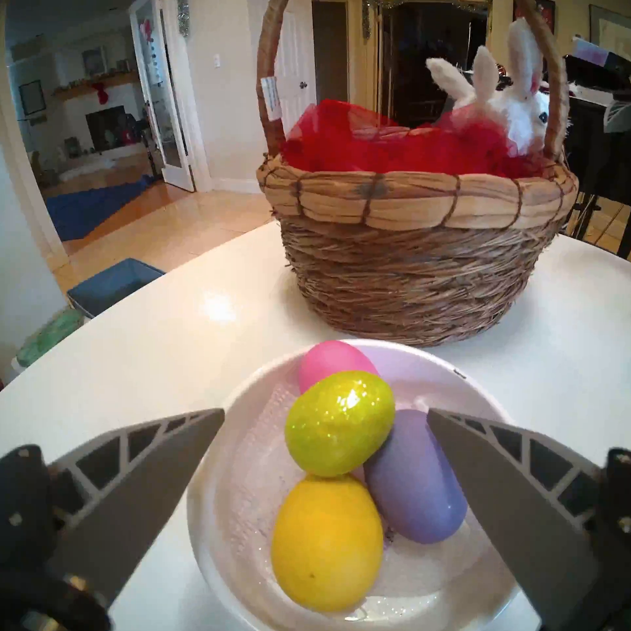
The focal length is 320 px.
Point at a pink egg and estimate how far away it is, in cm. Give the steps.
Position in the image: (330, 361)
Edge pixels: (297, 371), (365, 355)
Span in pixels = sqrt((365 - 297)**2 + (371 - 355)**2) = 70 px
Real span ~ 3.4 cm
Distance = focal length * real span / span in pixels = 320 * 3.4 / 70 = 15.5 cm
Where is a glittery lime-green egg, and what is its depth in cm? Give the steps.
Position in the image: (339, 422)
Edge pixels: (294, 461), (386, 383)
Span in pixels = sqrt((386 - 294)**2 + (461 - 383)**2) = 121 px
Real span ~ 4.4 cm
Distance = focal length * real span / span in pixels = 320 * 4.4 / 121 = 11.6 cm
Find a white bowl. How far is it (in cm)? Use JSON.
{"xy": [223, 454], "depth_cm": 14.3}
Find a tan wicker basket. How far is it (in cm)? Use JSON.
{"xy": [414, 272], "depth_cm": 18.9}
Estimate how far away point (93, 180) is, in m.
3.74
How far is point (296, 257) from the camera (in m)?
0.23
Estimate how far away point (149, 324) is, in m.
0.28
